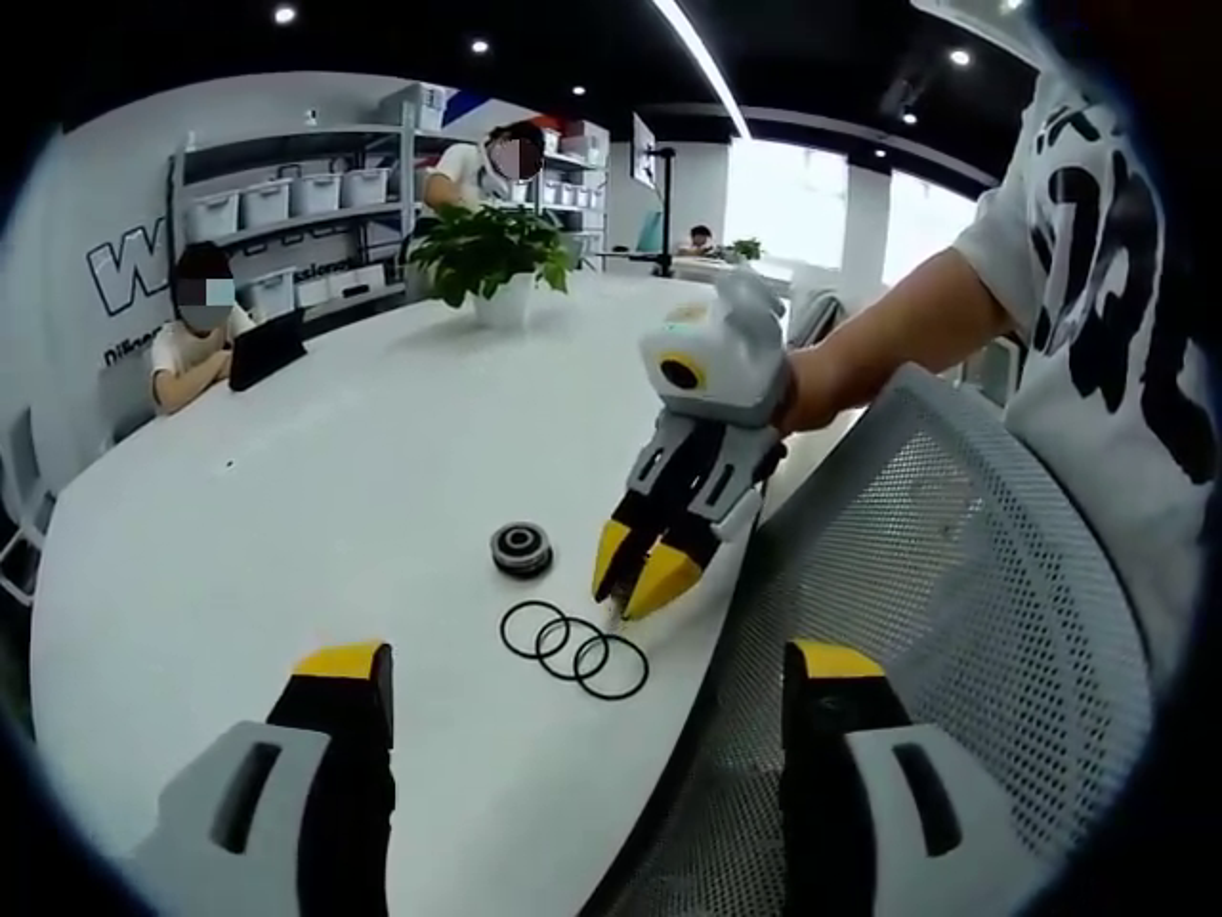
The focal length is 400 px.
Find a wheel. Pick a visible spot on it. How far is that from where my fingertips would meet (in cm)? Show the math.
Where the fingertips would meet: at (616, 654), depth ≈ 11.6 cm
Wheel: at (520, 551), depth ≈ 27.1 cm
Forward = object depth − fingertip depth = 27.1 − 11.6 = 15.5 cm
Right of the fingertips ≈ -6.2 cm
Down from the fingertips ≈ 0.1 cm
Distance = √(forward² + right² + down²) = √(15.5² + (-6.2)² + 0.1²) = 16.7 cm
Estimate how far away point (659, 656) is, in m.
0.23
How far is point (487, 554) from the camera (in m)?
0.29
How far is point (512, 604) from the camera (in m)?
0.26
